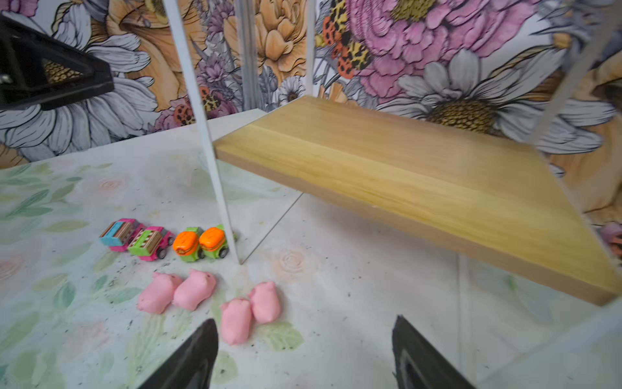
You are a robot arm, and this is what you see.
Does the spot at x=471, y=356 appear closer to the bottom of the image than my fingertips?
yes
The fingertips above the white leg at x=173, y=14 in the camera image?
no
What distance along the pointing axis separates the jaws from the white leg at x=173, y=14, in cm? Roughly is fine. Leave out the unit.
12
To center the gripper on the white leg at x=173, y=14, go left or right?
left
